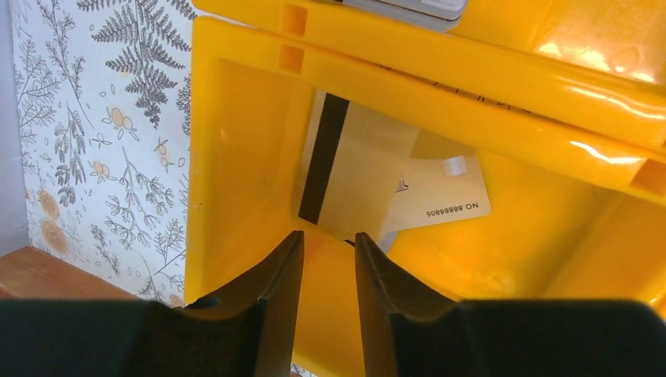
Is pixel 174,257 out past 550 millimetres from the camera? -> No.
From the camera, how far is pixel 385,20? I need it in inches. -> The camera is 3.1 inches from pixel 385,20.
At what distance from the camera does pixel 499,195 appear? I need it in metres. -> Roughly 0.155 metres from the viewpoint.
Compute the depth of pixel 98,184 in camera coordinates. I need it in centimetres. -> Estimated at 27.8 centimetres.
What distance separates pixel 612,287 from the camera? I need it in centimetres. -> 12.4 centimetres from the camera.
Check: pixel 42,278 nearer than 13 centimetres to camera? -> No.
